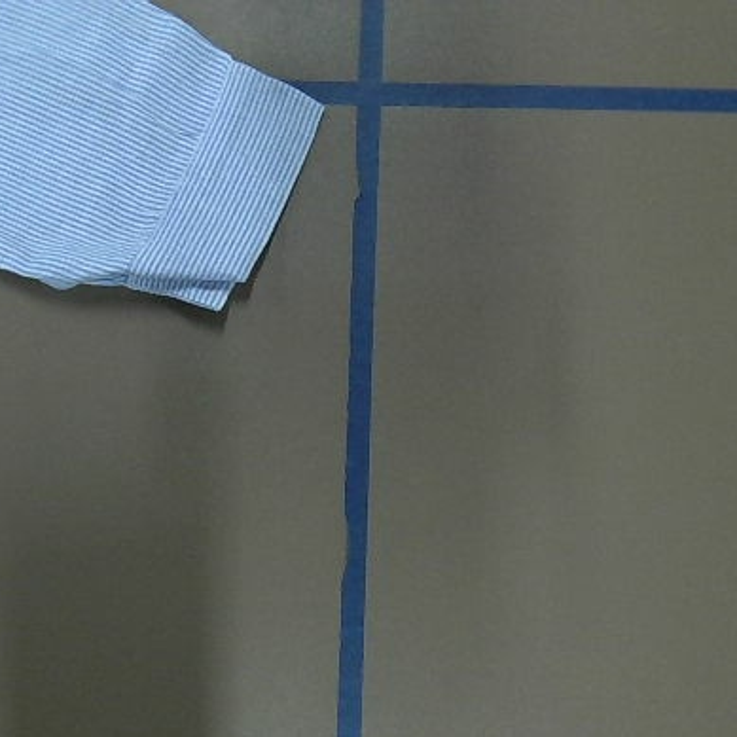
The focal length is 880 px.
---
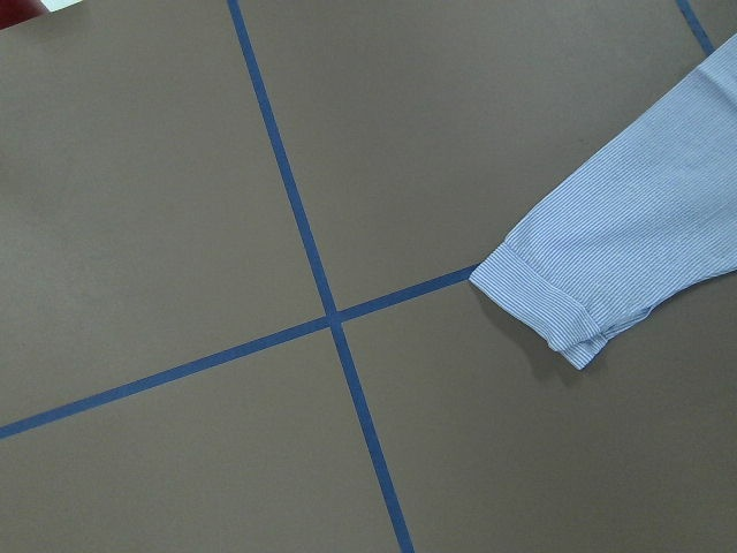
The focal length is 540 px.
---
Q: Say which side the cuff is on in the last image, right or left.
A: right
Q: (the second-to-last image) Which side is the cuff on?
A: left
